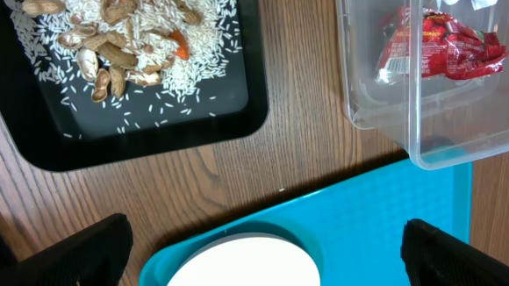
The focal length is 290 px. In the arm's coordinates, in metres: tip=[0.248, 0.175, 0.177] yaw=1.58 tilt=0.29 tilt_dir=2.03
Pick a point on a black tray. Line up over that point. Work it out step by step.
Black tray: pixel (39, 120)
Going straight down, the gripper lands at: (216, 102)
Error right in the picture ≈ -0.141 m
Error up in the picture ≈ -0.007 m
Picture right, in the arm's axes = (cos(yaw), sin(yaw)) = (cos(1.58), sin(1.58)) = (-0.009, 1.000)
Picture up, in the arm's axes = (-sin(yaw), cos(yaw)) = (-1.000, -0.009)
Move = error right × picture right + error up × picture up = -0.141 × (-0.009, 1.000) + (-0.007) × (-1.000, -0.009) = (0.008, -0.141) m
New position = tip + move = (0.248, 0.175) + (0.008, -0.141) = (0.256, 0.034) m
Length of the move = √(0.008² + (-0.141)²) = 0.141 m
Already lined up (within 0.02 m)? 0.141 ≥ 0.02, so no
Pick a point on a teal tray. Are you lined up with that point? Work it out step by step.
Teal tray: pixel (343, 221)
Going straight down, the gripper lands at: (216, 102)
Error right in the picture ≈ 0.146 m
Error up in the picture ≈ -0.156 m
Picture right, in the arm's axes = (cos(yaw), sin(yaw)) = (cos(1.58), sin(1.58)) = (-0.009, 1.000)
Picture up, in the arm's axes = (-sin(yaw), cos(yaw)) = (-1.000, -0.009)
Move = error right × picture right + error up × picture up = 0.146 × (-0.009, 1.000) + (-0.156) × (-1.000, -0.009) = (0.155, 0.147) m
New position = tip + move = (0.248, 0.175) + (0.155, 0.147) = (0.403, 0.322) m
Length of the move = √(0.155² + 0.147²) = 0.214 m
Lined up (within 0.02 m)? 0.214 ≥ 0.02, so no
